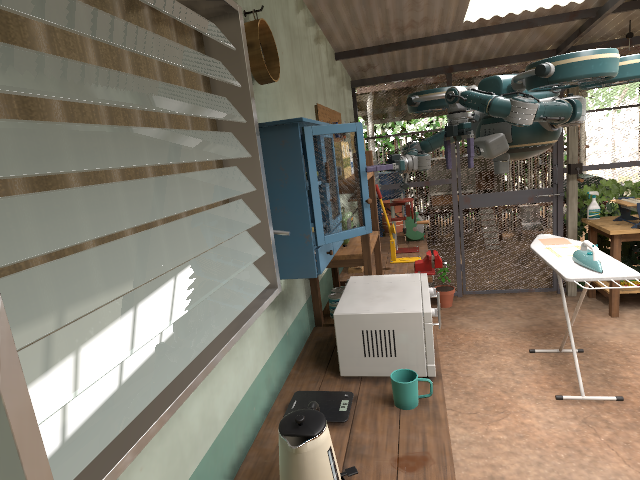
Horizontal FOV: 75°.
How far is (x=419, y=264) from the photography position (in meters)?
2.687

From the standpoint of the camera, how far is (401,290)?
1.705m

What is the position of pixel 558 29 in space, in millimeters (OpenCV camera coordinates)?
(1995, -1761, 3472)

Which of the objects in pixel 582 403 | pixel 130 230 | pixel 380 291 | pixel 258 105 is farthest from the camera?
pixel 582 403

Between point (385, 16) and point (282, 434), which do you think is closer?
point (282, 434)

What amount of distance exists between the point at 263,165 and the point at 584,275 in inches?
79.63

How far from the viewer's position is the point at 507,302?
4.280 metres

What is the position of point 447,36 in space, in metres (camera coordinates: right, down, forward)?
(0.993, -1.585, 3.232)

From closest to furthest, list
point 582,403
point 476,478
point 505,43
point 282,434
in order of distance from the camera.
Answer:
point 282,434, point 476,478, point 582,403, point 505,43

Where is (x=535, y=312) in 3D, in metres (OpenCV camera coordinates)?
(2.062, 0.694, 3.971)

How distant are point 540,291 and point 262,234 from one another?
4.025 meters

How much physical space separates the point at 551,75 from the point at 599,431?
216.6cm

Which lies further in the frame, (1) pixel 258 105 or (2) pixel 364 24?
(2) pixel 364 24

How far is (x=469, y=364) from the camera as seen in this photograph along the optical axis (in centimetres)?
320.3

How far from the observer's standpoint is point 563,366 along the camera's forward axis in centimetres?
302.9

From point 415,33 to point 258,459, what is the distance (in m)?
3.120

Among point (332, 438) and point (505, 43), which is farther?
point (505, 43)

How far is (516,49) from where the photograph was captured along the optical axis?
3856mm

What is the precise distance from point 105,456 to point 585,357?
3.449 metres

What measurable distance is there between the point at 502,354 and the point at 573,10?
262.3cm

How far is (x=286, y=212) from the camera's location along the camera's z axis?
4.586 feet

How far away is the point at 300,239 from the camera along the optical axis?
4.622ft

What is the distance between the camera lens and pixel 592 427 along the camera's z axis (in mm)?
2391
